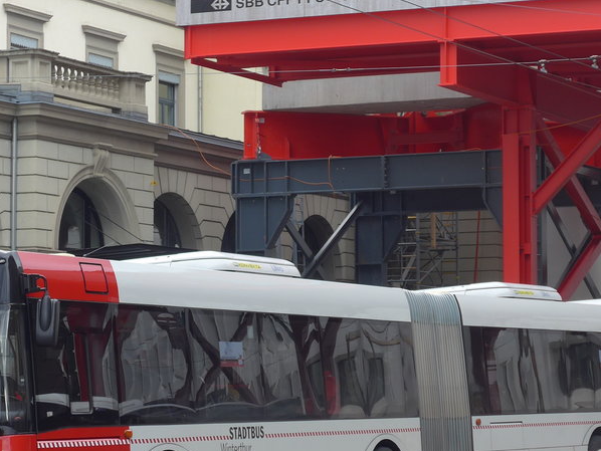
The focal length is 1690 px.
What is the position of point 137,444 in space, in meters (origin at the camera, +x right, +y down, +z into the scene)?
(-1.47, 1.98, 15.14)

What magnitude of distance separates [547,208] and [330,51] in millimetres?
6788

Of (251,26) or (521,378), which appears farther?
(251,26)

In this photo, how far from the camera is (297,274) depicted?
18429 mm

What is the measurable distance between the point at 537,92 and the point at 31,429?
22.2 metres

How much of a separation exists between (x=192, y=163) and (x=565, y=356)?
21044 millimetres

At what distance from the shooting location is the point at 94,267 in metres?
15.2

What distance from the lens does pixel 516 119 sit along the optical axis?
3388 cm

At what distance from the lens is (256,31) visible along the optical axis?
32352mm

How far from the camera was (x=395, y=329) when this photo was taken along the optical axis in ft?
65.1

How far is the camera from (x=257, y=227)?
124 ft

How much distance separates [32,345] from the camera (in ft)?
46.5

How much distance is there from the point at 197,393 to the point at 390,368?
400 centimetres

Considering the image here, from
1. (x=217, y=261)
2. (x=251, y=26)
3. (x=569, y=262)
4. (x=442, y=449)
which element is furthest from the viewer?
(x=569, y=262)

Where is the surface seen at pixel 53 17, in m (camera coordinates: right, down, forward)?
(-6.33, -5.34, 43.20)

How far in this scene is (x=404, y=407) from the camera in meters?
19.7

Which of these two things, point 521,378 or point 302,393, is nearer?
point 302,393

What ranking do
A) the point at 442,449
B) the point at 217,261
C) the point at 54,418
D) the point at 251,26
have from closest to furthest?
1. the point at 54,418
2. the point at 217,261
3. the point at 442,449
4. the point at 251,26

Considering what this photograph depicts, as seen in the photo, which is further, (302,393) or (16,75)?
(16,75)

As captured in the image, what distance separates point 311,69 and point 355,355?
15.9 m

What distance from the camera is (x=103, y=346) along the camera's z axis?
49.3ft

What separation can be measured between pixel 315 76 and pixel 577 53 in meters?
5.89

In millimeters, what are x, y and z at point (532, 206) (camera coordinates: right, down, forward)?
(4601, -377, 33763)
